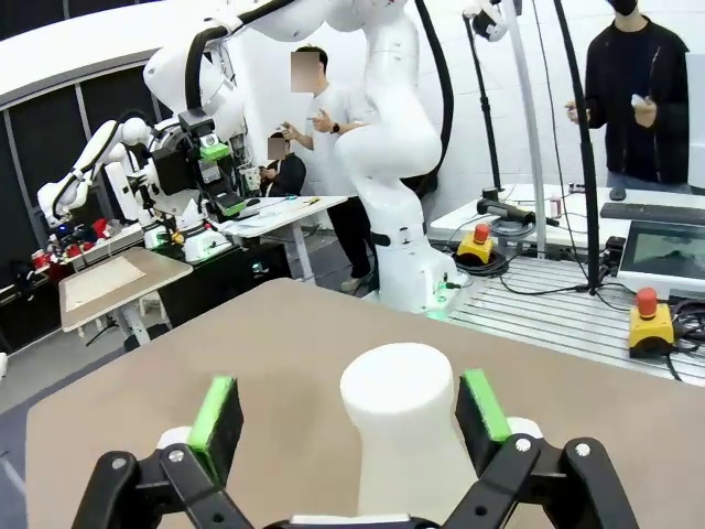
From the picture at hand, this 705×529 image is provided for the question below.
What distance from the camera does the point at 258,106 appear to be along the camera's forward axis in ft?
14.517

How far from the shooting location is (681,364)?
1.531 feet

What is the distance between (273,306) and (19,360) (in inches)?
159.42

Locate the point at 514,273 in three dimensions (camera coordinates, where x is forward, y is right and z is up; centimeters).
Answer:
(91.1, 39.7, -0.3)

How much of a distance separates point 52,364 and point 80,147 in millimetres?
2326

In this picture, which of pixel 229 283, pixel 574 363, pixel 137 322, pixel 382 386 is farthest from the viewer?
pixel 229 283

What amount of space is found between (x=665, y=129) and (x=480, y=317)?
1028mm

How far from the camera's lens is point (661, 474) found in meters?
0.217

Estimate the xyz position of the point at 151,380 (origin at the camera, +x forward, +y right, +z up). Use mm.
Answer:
(547, -308, -167)

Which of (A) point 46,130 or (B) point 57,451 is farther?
(A) point 46,130

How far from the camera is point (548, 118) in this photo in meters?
2.063

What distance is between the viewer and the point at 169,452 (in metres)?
0.095

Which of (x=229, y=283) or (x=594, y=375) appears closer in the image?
(x=594, y=375)

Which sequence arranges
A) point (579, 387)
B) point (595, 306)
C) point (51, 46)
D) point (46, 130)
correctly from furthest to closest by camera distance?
point (46, 130), point (51, 46), point (595, 306), point (579, 387)

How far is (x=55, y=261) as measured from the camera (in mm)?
2942

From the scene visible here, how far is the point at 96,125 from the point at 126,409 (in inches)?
173.81

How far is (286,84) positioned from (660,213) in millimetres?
3878

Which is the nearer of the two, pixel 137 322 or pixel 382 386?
pixel 382 386

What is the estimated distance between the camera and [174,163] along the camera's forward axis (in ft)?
1.423

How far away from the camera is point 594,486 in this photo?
7.5 centimetres

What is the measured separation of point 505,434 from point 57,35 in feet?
15.485

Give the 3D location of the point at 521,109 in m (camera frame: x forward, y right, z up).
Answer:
(2.273, 1.106, 1.055)

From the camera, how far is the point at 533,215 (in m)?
1.011
